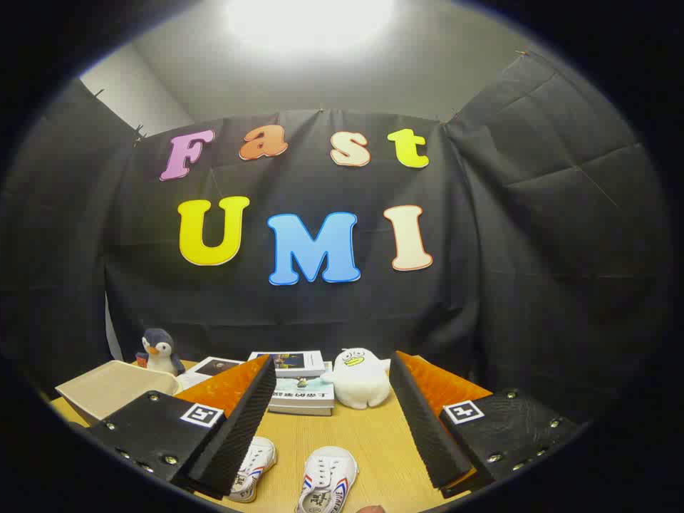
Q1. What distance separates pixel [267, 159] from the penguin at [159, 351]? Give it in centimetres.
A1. Just about 98.7 centimetres.

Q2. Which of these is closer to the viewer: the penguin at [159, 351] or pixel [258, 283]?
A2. I'd say the penguin at [159, 351].

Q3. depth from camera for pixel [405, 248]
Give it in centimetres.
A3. About 95.4 centimetres from the camera.

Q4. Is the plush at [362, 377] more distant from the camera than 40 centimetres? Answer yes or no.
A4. Yes

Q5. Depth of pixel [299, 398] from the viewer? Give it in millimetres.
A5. Its depth is about 449 millimetres.

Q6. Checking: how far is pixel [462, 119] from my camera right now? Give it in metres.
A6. I'd say 0.938 metres.

